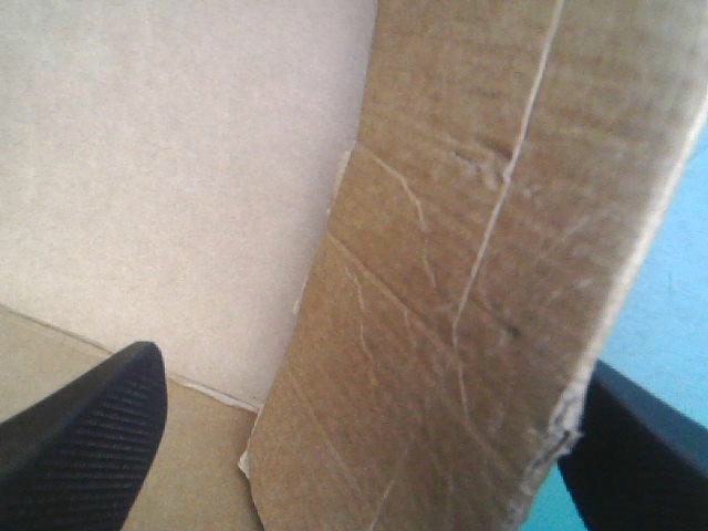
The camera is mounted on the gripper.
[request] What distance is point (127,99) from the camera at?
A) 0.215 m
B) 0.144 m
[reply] A) 0.215 m
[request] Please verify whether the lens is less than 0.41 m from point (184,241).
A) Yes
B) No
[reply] A) Yes
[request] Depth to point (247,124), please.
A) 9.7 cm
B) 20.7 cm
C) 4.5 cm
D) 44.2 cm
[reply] B) 20.7 cm
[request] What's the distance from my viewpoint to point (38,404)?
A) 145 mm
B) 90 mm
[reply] B) 90 mm
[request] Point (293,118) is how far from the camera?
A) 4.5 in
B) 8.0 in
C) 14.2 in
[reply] B) 8.0 in
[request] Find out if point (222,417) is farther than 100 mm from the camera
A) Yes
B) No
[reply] A) Yes
